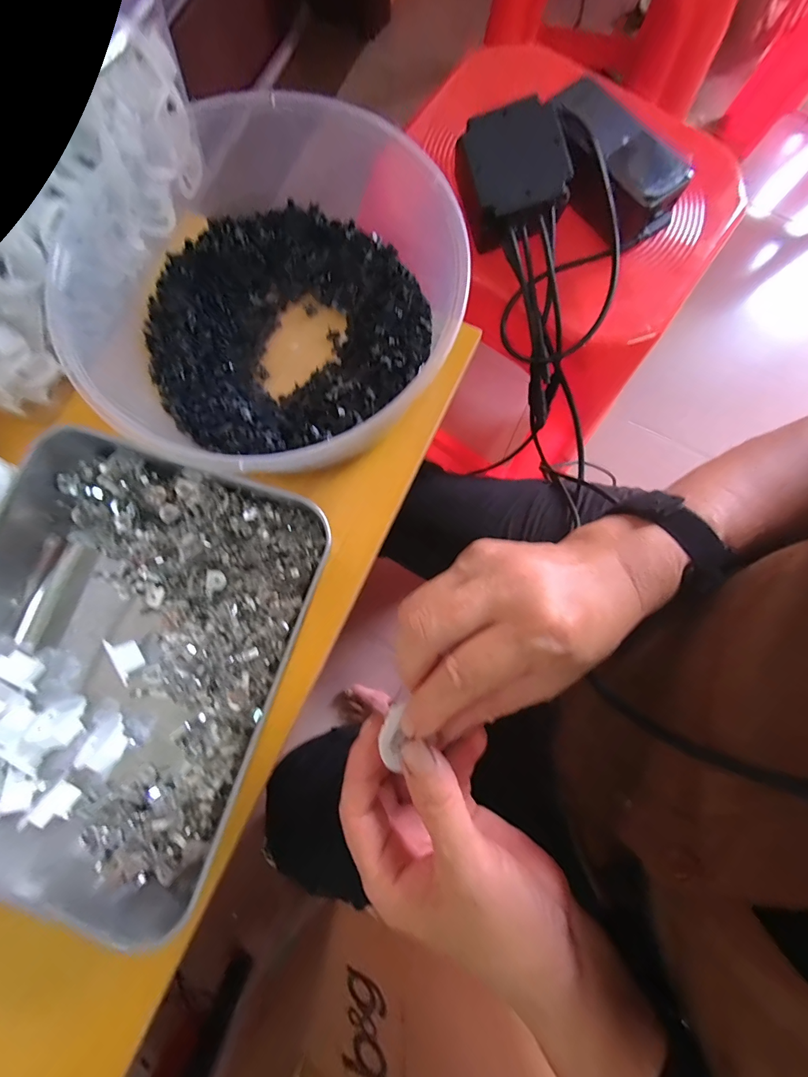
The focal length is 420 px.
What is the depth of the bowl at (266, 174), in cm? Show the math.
Edges: (44, 284), (470, 282)
Actual size ≈ 29.4 cm
Size in pixels = √((470 - 44)² + (284 - 282)²) = 426 px
Distance = focal length · actual size / size in pixels = 420 · 29.4 / 426 = 29.0 cm
